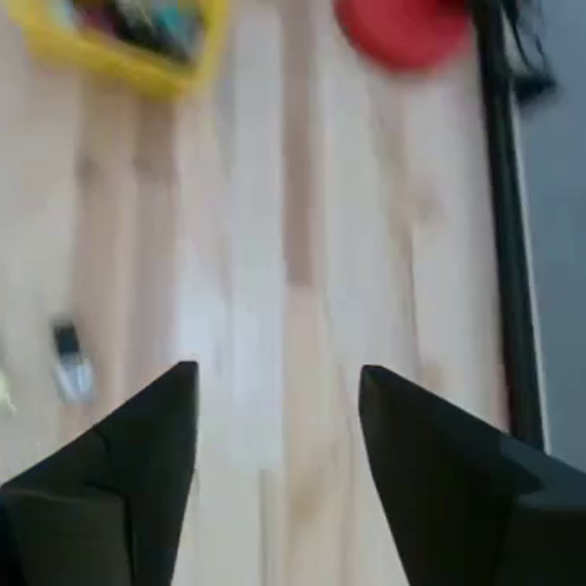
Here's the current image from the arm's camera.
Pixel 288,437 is 0.0 cm above the table.
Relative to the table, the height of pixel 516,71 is 2.5 cm.
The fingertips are 31.6 cm off the table.
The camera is 41.9 cm above the table.
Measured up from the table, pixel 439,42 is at 2.6 cm.
